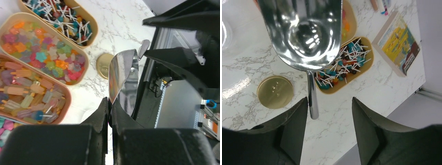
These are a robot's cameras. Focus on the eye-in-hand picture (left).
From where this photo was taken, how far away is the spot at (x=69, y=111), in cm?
35.7

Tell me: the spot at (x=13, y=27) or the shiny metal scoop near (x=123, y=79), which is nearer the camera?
shiny metal scoop near (x=123, y=79)

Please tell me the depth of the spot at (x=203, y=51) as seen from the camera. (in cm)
19.1

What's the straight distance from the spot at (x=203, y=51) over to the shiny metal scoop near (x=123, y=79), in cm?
13.4

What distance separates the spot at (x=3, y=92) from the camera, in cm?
26.4

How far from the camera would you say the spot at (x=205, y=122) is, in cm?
85.0

